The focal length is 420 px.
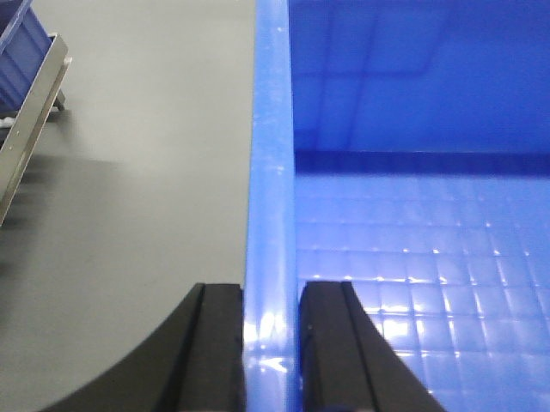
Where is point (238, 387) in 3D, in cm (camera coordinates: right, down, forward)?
(-0.6, 3.9, 8.5)

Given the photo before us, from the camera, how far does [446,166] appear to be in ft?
1.106

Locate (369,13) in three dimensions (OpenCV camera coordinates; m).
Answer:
(0.061, -0.103, 0.252)

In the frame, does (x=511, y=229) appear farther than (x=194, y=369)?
Yes

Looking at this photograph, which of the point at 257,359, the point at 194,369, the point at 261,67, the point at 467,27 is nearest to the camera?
the point at 194,369

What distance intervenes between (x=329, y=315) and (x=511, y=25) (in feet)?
0.801

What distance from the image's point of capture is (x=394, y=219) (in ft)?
1.044

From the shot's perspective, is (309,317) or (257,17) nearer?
(309,317)

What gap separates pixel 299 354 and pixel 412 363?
0.166 m

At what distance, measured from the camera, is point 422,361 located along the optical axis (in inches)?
9.96

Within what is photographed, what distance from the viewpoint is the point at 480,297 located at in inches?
11.28

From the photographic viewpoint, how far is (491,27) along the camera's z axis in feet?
0.846

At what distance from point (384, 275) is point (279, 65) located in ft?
0.575

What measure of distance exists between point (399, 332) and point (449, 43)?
182mm

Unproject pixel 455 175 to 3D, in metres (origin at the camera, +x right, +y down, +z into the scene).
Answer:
(0.146, -0.010, 0.331)

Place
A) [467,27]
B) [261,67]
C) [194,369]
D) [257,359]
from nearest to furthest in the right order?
[194,369] < [257,359] < [261,67] < [467,27]

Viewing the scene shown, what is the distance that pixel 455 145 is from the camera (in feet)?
1.139

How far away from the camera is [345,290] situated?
105 mm

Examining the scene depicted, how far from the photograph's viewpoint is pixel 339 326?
9.3 centimetres

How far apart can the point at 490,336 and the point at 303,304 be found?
22.3cm

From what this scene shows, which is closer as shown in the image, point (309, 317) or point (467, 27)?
point (309, 317)

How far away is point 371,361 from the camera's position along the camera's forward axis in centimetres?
8.1

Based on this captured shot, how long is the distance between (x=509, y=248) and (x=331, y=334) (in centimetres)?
26.6
